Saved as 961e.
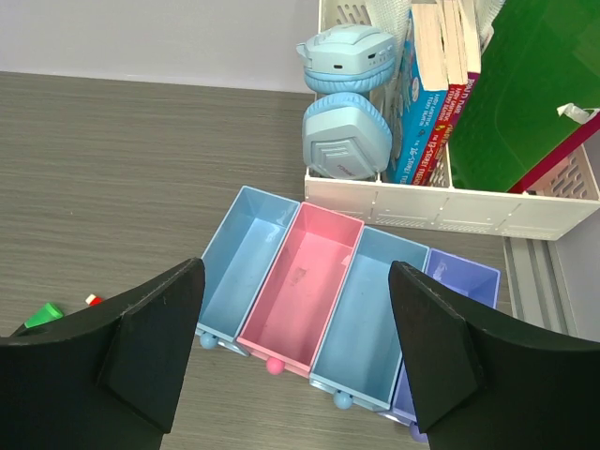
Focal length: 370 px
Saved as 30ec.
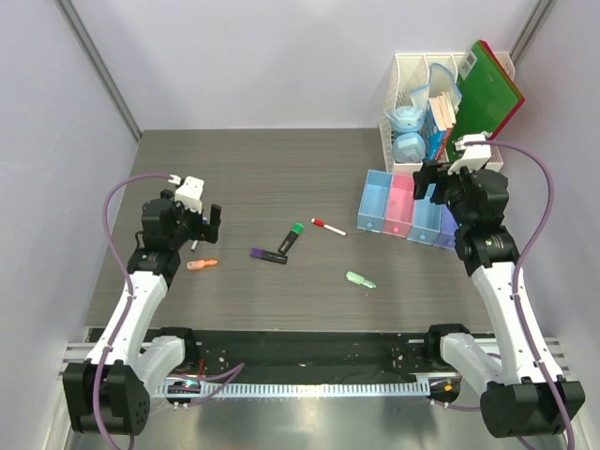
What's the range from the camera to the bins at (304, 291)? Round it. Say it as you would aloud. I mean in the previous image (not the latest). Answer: Seventeen inches.
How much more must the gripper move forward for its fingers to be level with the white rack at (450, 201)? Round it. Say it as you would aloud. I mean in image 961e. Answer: Eight inches.
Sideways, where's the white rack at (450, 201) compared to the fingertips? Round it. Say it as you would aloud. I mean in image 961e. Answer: Seven inches to the right.
